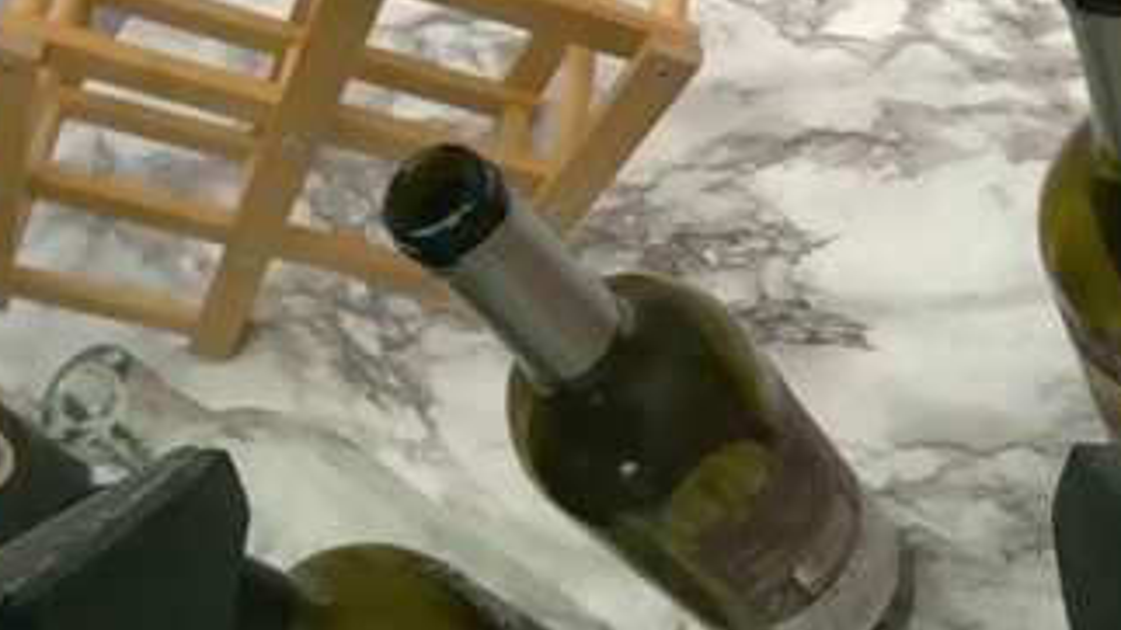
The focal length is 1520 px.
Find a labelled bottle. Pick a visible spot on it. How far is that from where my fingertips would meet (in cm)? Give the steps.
Where the fingertips would meet: pixel (654, 472), depth ≈ 14.9 cm
Labelled bottle: pixel (673, 447), depth ≈ 40.1 cm
Ahead = object depth - fingertip depth = 40.1 - 14.9 = 25.2 cm
Right of the fingertips ≈ -0.4 cm
Down from the fingertips ≈ 2.5 cm
Total distance = √(ahead² + right² + down²) = √(25.2² + (-0.4)² + 2.5²) = 25.3 cm
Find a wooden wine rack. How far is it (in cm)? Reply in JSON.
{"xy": [57, 71], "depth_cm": 55.6}
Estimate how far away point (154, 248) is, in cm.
81.0
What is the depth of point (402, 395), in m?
0.70
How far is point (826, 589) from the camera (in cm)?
48.4
